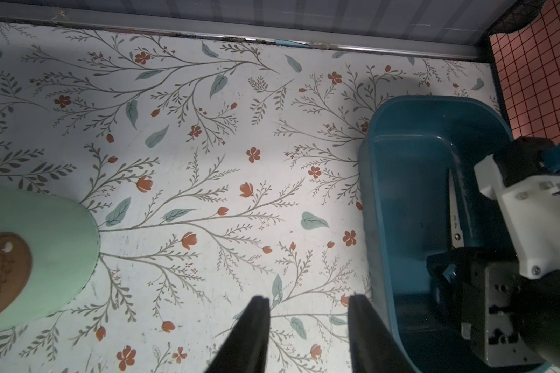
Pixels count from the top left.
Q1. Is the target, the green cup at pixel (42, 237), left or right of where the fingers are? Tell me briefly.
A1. In this image, the green cup at pixel (42, 237) sits on the gripper's left.

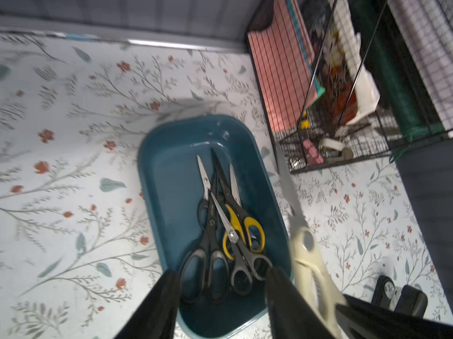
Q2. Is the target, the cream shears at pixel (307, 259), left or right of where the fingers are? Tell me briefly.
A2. In this image, the cream shears at pixel (307, 259) sits on the gripper's right.

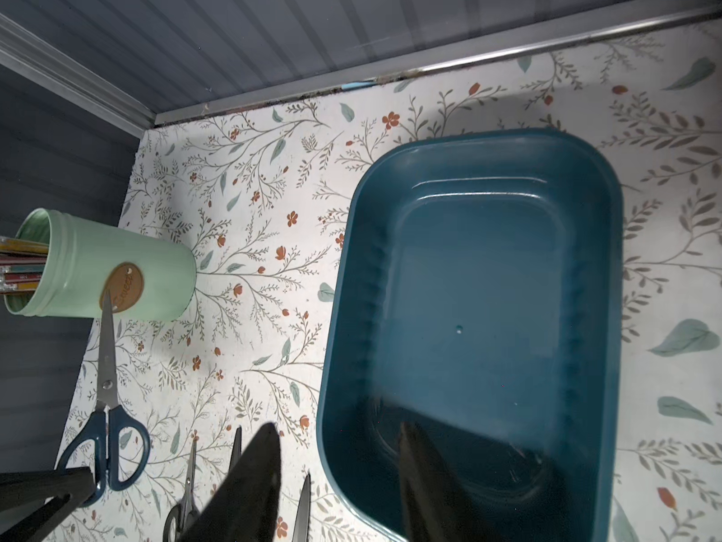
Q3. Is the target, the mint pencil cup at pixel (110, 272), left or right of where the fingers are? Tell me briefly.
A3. In this image, the mint pencil cup at pixel (110, 272) sits on the gripper's left.

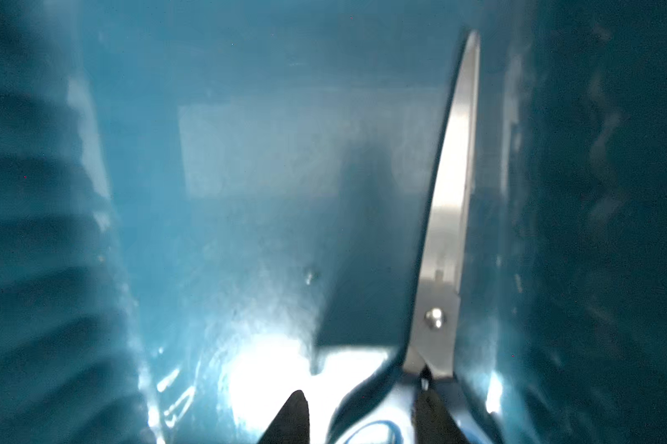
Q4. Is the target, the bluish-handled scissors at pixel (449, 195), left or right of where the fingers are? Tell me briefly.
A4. In this image, the bluish-handled scissors at pixel (449, 195) sits on the gripper's right.

